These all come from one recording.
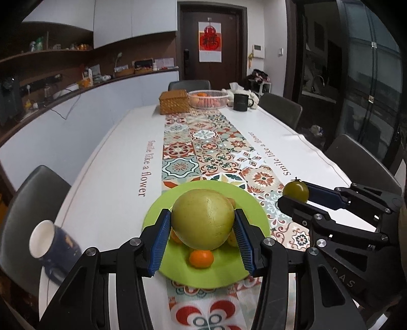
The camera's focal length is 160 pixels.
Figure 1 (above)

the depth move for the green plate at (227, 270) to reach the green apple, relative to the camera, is closer
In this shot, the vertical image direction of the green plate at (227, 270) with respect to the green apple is down.
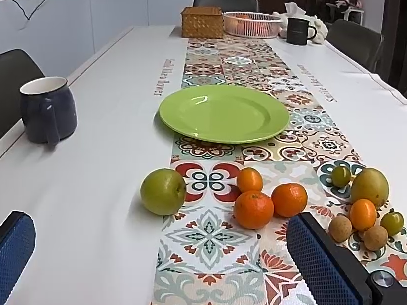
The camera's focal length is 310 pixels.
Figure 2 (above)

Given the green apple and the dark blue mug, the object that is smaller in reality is the green apple.
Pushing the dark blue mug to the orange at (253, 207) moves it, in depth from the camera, closer
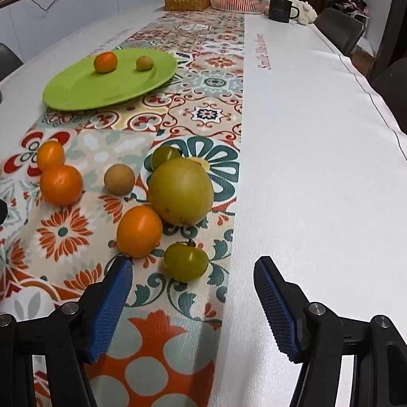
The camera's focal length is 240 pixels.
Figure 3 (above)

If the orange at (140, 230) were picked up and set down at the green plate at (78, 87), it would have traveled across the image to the left.
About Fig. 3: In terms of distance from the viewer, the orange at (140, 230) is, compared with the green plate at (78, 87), closer.
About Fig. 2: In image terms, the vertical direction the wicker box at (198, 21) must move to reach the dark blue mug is down.
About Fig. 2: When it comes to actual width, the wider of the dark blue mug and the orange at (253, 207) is the dark blue mug.
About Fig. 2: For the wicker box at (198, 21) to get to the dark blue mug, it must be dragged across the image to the left.
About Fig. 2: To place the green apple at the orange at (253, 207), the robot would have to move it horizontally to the right in the image.
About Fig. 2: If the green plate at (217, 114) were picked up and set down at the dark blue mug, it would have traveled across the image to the left.
